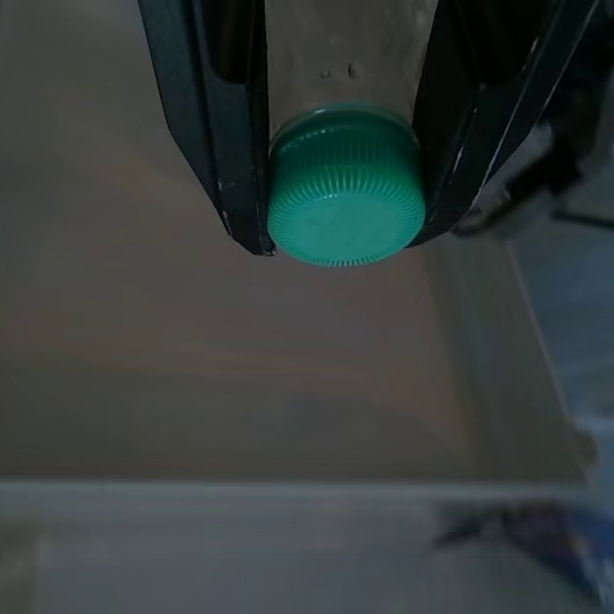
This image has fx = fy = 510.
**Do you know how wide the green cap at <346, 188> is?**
~2.4 cm

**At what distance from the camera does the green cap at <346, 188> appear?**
~7.8 cm

